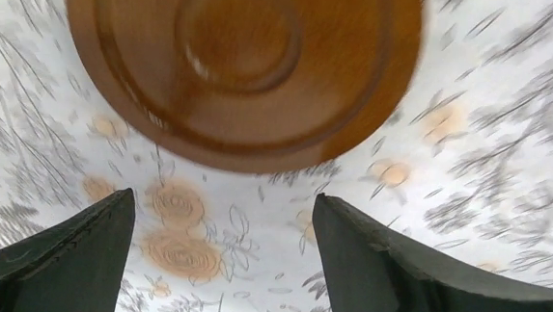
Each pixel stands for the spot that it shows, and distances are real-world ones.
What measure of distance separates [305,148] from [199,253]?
3.93 inches

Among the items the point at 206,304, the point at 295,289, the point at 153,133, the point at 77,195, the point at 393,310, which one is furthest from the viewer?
the point at 206,304

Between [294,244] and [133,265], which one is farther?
[133,265]

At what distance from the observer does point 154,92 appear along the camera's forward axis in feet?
0.479

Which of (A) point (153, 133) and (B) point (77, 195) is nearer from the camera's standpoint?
(A) point (153, 133)

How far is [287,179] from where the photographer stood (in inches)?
6.97

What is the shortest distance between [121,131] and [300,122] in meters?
0.078

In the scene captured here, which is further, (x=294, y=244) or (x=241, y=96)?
(x=294, y=244)

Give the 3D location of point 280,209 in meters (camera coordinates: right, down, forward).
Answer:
(0.001, 0.024, 0.189)

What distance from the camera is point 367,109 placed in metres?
0.145

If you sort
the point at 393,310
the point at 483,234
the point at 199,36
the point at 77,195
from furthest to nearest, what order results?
the point at 77,195, the point at 483,234, the point at 199,36, the point at 393,310

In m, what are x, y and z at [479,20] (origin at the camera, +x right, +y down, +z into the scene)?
(0.058, -0.039, 0.126)

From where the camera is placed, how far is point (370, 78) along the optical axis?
0.137 metres

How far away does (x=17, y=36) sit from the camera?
0.147 meters

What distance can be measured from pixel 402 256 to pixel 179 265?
0.166 metres

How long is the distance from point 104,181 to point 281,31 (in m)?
0.118

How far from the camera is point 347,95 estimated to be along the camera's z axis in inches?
5.54

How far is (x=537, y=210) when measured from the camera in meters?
0.170

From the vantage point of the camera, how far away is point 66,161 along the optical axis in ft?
0.616

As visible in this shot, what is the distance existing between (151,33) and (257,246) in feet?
0.390

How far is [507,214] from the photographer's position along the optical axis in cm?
17.4

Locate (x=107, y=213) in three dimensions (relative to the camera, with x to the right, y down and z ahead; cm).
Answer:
(-4.8, 1.6, 11.4)

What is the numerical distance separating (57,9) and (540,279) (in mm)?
228
